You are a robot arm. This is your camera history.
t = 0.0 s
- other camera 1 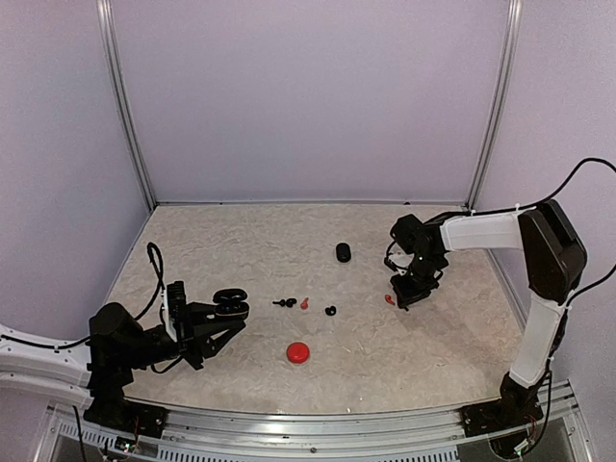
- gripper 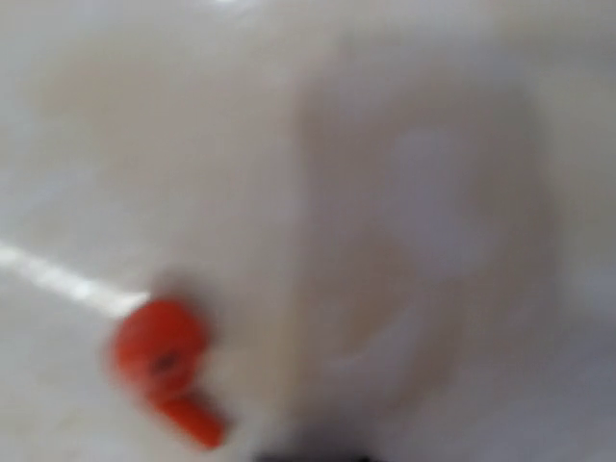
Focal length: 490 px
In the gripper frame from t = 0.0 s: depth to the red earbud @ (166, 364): 7.7 cm
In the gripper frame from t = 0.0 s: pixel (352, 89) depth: 7.2 cm
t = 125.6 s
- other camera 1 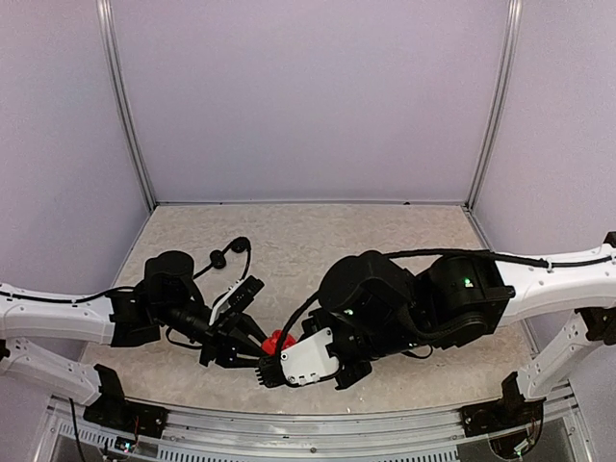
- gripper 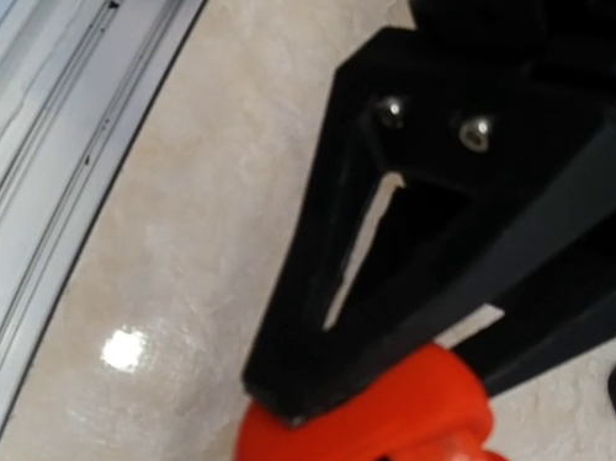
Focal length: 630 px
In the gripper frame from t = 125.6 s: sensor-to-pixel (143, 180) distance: 32.3 cm
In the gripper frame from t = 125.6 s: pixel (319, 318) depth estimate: 11.9 cm
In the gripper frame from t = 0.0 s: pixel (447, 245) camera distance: 7.9 cm
